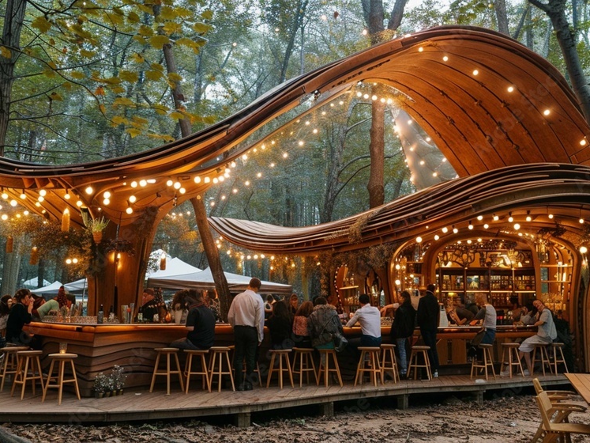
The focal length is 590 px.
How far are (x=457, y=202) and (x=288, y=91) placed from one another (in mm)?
3354

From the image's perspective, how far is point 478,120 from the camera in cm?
1363

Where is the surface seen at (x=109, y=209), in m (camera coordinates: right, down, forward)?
(-3.21, -0.21, 10.21)

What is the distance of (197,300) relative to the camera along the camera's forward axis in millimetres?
8216

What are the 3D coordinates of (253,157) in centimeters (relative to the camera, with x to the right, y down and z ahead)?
(-162, -247, 2284)

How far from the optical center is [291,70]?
30365 millimetres

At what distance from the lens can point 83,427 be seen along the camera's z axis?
20.8 ft

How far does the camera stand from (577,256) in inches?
468

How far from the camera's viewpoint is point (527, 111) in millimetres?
12835

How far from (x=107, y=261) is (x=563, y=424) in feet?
25.4

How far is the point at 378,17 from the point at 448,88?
410 cm

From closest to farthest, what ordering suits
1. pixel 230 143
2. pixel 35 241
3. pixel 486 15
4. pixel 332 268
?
pixel 230 143 → pixel 35 241 → pixel 332 268 → pixel 486 15

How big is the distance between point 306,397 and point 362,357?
62.3 inches

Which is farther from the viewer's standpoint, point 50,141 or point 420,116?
point 50,141

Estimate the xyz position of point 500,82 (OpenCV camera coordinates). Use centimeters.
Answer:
(440, -297, 1252)

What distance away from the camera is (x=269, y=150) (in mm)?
22813

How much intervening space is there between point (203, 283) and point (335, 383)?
808cm

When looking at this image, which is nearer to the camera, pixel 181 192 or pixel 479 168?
pixel 181 192

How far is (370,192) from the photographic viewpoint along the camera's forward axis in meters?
15.9

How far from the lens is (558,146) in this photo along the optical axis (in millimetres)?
12833

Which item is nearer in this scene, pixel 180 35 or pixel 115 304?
pixel 115 304

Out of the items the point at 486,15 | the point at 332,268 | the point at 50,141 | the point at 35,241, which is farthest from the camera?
the point at 50,141

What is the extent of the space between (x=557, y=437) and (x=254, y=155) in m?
17.1
